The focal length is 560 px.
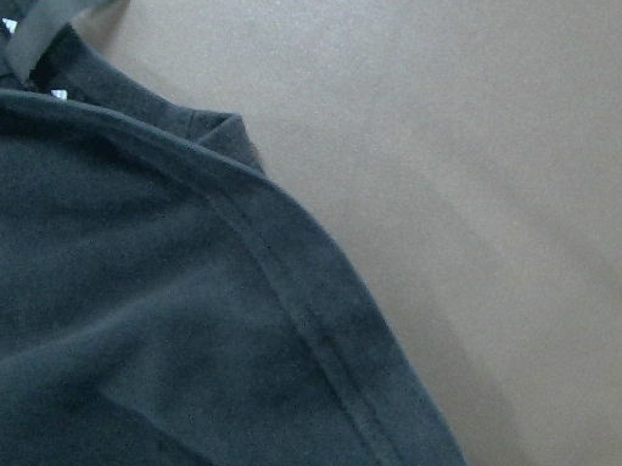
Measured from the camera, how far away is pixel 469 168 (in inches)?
6.90

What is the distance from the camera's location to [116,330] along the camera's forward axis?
0.168 metres

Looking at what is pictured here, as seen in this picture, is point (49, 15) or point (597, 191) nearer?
point (597, 191)

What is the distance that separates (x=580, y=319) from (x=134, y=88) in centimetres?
16.0

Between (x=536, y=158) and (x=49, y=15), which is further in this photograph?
(x=49, y=15)

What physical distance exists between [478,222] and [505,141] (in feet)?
0.087

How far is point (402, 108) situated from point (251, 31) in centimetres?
6.0

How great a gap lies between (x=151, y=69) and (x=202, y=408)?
4.55 inches

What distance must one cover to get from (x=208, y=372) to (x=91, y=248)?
5.4cm

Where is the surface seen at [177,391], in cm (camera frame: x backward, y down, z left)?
(-16.7, 4.6, 3.9)

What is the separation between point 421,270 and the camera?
0.174 m

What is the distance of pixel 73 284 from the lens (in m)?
0.175

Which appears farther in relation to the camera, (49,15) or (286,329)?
(49,15)

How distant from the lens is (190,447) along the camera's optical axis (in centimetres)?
16.5

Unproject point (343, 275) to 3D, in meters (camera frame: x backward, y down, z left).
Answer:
(-0.162, 0.012, -0.009)

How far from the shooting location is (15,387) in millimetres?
168

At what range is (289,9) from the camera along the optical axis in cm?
19.1

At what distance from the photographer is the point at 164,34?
0.646ft

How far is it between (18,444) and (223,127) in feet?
0.373

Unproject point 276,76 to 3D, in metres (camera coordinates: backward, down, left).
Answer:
(-0.189, -0.053, 0.012)

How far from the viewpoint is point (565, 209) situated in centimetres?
17.0
